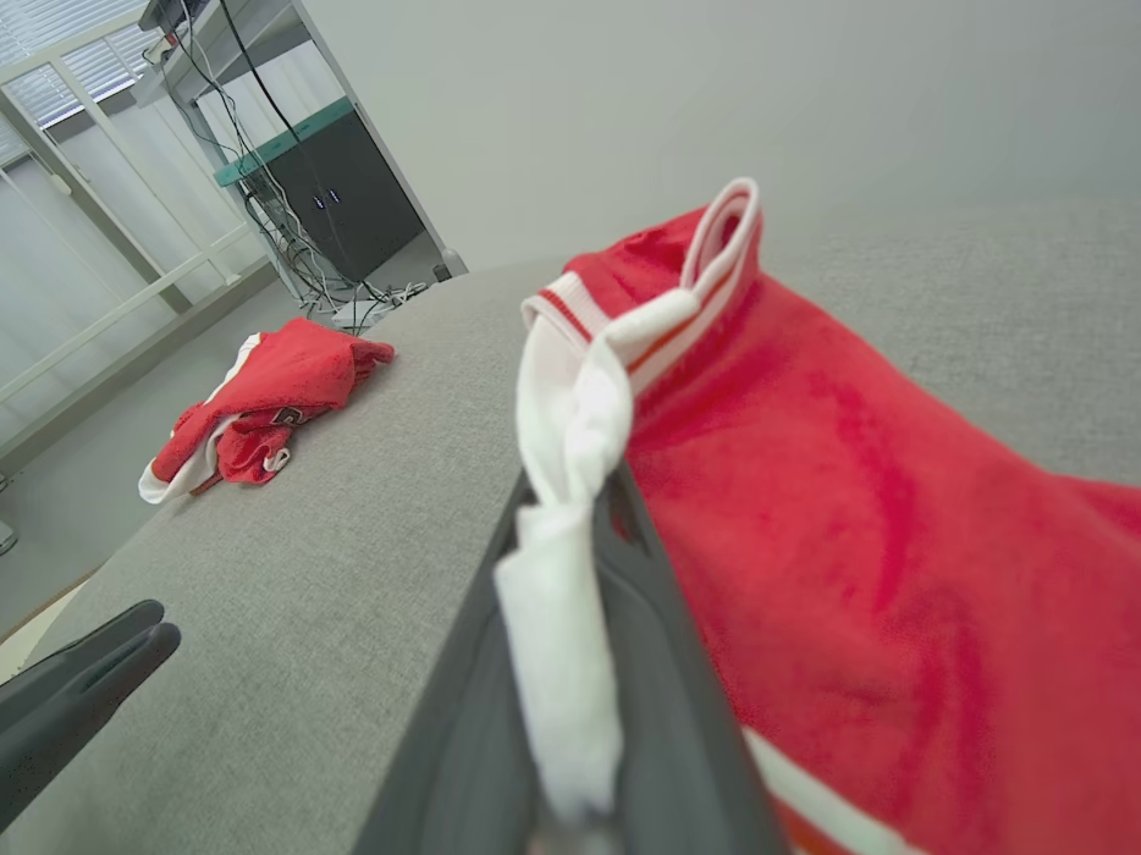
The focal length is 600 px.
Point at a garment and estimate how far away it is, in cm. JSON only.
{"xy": [299, 368], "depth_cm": 38.9}
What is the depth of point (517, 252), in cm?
95.6
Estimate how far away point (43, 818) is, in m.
0.23
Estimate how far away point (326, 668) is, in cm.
22.5
